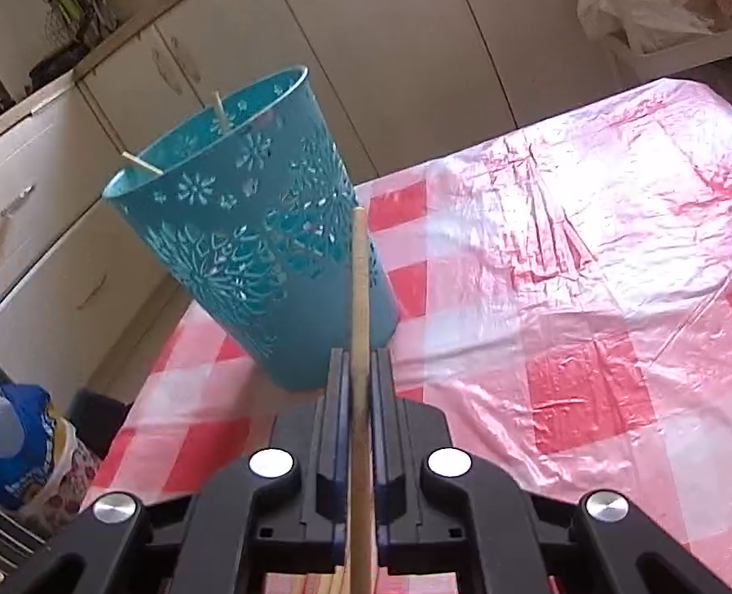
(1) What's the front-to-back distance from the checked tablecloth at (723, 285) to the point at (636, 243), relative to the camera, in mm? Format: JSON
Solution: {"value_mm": 53}
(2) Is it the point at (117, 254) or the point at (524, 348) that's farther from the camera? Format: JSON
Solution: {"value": "point at (117, 254)"}
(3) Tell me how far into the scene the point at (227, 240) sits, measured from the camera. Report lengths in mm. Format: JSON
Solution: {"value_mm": 226}
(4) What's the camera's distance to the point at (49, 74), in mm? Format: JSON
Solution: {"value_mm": 1366}
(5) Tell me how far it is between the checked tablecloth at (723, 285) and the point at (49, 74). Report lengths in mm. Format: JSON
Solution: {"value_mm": 1889}
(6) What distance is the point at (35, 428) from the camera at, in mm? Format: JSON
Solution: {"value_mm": 647}
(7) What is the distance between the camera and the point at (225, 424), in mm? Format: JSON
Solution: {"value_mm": 310}
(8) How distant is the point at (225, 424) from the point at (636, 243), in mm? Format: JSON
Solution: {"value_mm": 276}
